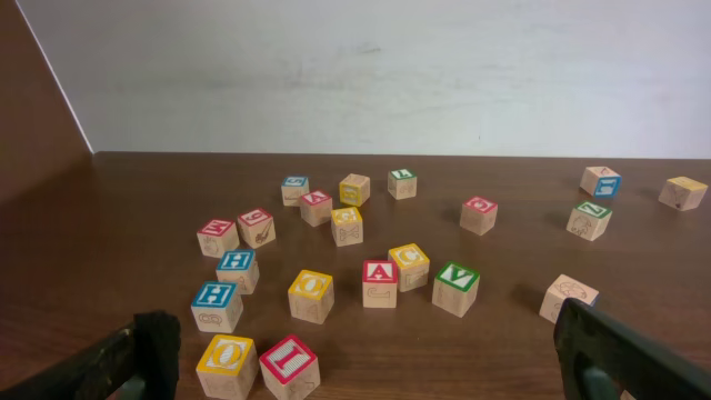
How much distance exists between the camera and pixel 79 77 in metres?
0.605

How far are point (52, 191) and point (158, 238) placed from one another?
0.258 meters

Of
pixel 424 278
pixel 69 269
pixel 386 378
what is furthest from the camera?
pixel 69 269

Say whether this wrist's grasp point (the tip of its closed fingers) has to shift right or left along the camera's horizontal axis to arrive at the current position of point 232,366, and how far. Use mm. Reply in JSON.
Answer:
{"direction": "left", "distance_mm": 83}

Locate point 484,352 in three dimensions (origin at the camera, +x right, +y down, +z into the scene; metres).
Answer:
(0.101, 0.120, 0.283)

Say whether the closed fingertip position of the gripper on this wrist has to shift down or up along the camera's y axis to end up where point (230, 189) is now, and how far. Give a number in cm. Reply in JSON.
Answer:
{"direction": "up", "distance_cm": 5.0}

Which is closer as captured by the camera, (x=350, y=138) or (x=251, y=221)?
(x=251, y=221)

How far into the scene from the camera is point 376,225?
442mm

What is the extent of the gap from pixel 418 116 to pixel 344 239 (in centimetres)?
28.4

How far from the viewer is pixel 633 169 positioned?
1.828 ft

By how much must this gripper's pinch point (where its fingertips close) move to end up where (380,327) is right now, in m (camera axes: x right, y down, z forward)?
(0.021, 0.074, 0.212)

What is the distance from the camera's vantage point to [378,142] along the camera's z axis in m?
0.619

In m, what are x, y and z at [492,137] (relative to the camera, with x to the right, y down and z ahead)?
(0.225, -0.105, 0.595)

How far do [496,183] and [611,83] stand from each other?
234mm

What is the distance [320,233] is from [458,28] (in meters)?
0.356

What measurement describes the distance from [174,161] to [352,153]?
0.310 meters

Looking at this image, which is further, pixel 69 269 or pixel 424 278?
pixel 69 269

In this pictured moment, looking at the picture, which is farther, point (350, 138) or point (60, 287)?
point (350, 138)

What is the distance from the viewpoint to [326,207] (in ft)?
1.443

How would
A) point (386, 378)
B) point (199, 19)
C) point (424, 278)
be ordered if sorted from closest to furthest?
point (386, 378)
point (424, 278)
point (199, 19)

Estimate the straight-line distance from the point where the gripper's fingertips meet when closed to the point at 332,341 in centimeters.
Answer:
21.7

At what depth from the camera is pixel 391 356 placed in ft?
0.928

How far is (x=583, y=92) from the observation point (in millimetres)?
546

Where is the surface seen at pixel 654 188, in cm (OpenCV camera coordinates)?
(42.1, -1.8, 50.3)

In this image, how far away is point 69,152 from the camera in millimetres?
625

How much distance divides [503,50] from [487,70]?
34mm

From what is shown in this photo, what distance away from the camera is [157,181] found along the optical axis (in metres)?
0.558
